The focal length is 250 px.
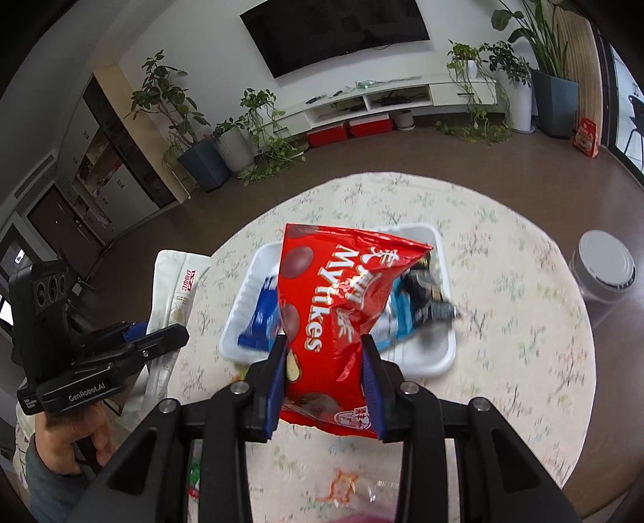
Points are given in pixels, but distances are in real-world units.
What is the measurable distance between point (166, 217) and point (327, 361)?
3.213 meters

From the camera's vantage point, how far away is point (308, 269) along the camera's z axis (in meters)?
0.104

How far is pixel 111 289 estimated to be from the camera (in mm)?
2118

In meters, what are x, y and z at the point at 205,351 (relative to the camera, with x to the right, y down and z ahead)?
(-0.178, 0.110, 0.338)

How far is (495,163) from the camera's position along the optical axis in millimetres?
1043

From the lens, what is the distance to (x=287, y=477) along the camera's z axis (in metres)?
0.189

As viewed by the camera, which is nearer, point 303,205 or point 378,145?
point 303,205

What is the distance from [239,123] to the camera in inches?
70.11

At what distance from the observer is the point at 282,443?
217 millimetres

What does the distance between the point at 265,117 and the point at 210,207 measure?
937mm

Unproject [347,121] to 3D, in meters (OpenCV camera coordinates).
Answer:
(0.209, -1.299, 1.739)

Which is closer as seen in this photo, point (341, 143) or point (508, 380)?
point (508, 380)

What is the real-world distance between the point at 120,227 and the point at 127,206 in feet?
2.260

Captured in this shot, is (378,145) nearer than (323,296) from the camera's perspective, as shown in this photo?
No

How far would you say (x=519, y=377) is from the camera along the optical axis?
168 millimetres

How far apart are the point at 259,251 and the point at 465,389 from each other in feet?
1.122

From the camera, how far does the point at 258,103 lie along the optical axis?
5.240 ft

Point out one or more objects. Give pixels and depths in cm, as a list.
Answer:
- red snack bag (333, 306): 9.4 cm
